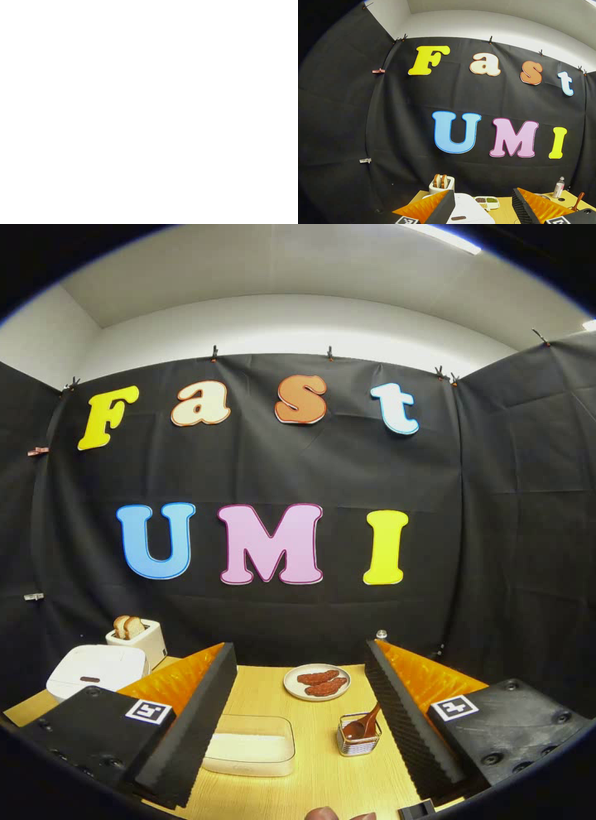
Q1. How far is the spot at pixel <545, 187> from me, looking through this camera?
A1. 683mm

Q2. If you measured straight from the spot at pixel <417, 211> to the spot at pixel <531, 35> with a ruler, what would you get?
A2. 1639mm

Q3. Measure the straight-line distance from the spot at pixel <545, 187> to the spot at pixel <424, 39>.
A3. 1749mm

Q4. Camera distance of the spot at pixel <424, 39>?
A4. 1025mm

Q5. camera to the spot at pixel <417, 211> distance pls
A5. 82mm

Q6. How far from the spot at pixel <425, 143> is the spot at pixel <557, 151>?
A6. 1010mm

